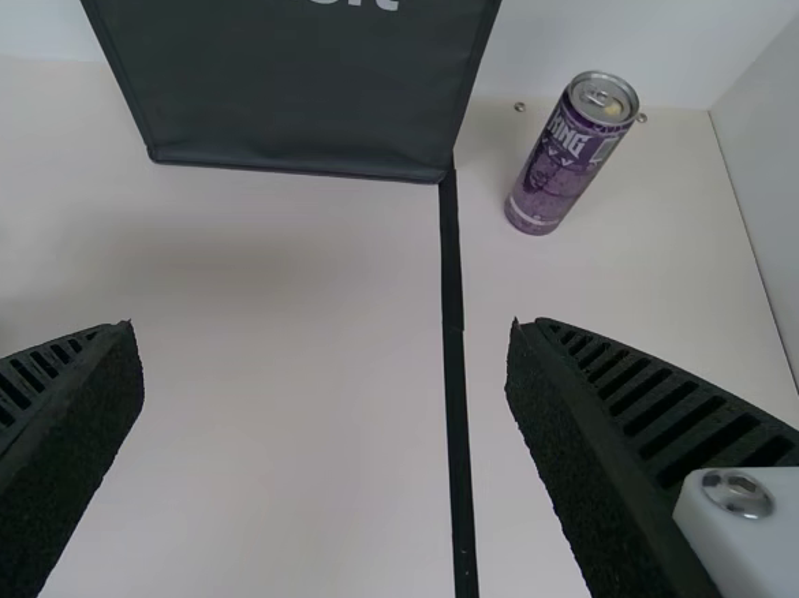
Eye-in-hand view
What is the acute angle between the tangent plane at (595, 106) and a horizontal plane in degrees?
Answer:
roughly 2°
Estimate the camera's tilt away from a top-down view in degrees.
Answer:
roughly 27°
